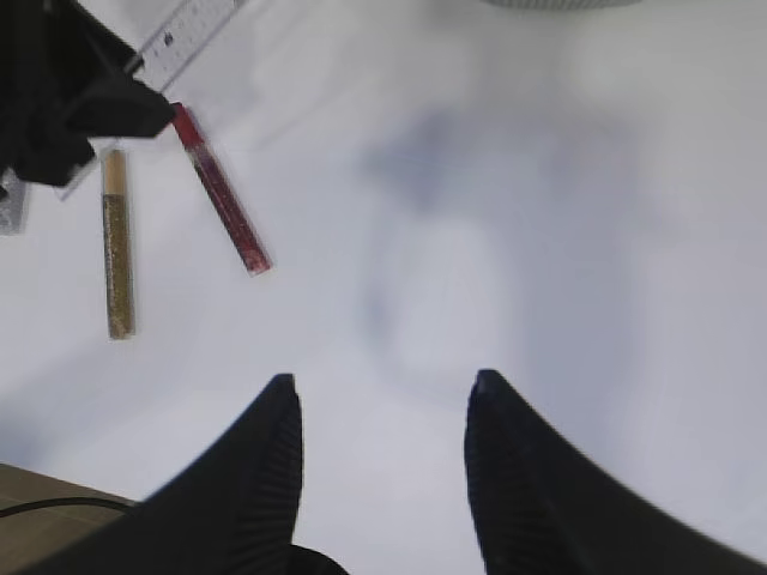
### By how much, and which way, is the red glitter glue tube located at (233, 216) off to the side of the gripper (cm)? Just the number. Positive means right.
-9.2

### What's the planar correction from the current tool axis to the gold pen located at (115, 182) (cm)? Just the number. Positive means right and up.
(-17.4, -4.2)

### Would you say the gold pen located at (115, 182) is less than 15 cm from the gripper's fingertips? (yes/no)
no

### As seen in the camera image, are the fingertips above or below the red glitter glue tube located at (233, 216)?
below

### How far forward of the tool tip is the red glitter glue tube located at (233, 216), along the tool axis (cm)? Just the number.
27.0

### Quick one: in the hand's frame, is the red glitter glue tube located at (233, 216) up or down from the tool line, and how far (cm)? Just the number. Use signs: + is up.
-5.8

